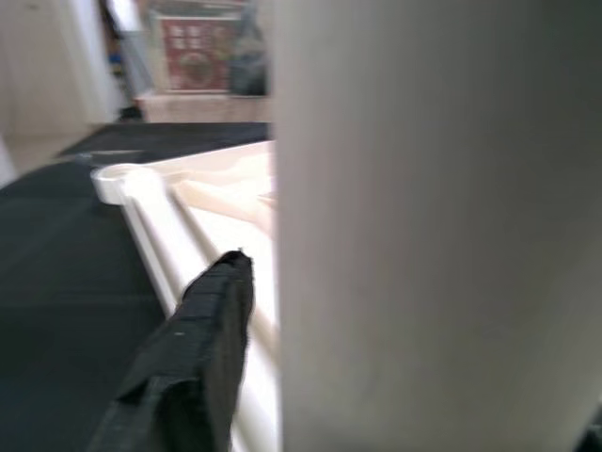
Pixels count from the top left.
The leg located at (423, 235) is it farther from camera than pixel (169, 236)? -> No
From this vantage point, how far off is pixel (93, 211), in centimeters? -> 44.1cm
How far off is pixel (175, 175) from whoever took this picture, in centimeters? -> 46.5cm
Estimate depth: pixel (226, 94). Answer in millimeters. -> 956mm
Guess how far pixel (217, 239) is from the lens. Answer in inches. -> 13.9in
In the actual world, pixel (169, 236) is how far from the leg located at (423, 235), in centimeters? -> 33.2cm
